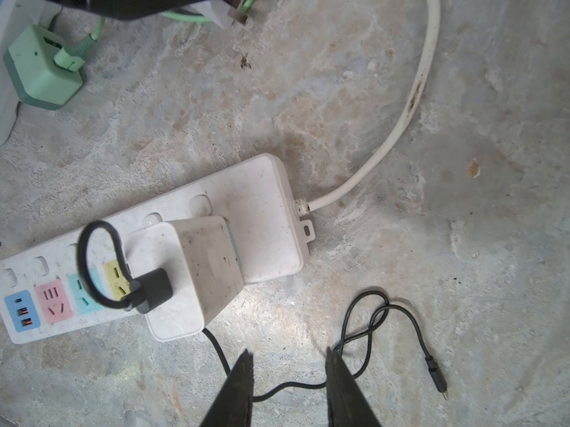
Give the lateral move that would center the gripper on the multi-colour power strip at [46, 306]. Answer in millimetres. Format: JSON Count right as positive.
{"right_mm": -227}

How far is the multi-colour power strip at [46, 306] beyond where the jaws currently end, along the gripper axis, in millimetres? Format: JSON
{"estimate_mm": 102}

